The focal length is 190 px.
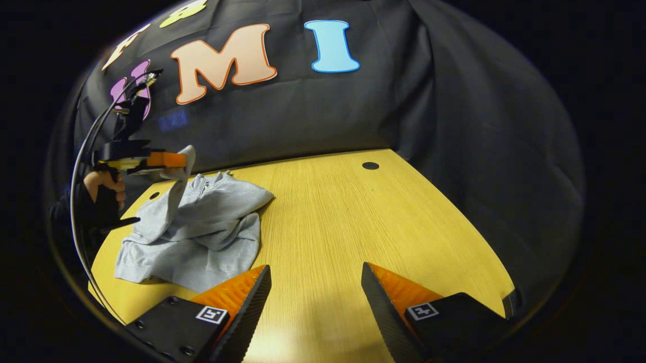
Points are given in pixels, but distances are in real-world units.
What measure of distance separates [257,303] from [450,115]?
0.907m

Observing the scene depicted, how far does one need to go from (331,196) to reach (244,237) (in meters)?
0.239

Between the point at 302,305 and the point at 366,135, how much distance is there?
0.665 meters

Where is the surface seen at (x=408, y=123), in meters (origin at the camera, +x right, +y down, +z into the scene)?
(0.360, -0.282, 0.676)

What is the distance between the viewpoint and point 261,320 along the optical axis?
0.178m

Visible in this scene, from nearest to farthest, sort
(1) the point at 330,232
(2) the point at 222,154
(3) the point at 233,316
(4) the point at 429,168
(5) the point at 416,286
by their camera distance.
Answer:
(3) the point at 233,316 → (5) the point at 416,286 → (1) the point at 330,232 → (2) the point at 222,154 → (4) the point at 429,168

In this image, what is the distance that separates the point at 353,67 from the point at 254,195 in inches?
24.01

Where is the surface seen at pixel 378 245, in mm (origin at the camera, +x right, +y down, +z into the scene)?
(104, 132, 305)

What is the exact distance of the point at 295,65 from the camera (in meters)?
0.522

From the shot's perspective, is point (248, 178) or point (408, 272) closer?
point (408, 272)

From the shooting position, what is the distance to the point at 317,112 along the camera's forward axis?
61.8cm

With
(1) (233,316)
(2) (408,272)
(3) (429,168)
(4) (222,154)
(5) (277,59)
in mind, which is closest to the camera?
(1) (233,316)

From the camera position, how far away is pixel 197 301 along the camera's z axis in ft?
0.212

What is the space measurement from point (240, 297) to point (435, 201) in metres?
0.465

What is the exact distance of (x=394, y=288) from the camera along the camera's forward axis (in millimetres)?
93

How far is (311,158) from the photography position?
70.0 cm

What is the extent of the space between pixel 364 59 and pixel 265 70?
0.371 meters

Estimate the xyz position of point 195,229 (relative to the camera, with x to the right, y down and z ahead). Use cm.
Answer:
(-27.3, 11.3, 30.7)

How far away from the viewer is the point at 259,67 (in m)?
0.497

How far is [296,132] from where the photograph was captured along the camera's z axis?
645mm

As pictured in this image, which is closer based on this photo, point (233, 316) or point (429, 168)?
point (233, 316)

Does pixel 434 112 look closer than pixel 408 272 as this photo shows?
No

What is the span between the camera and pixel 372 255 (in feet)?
0.937
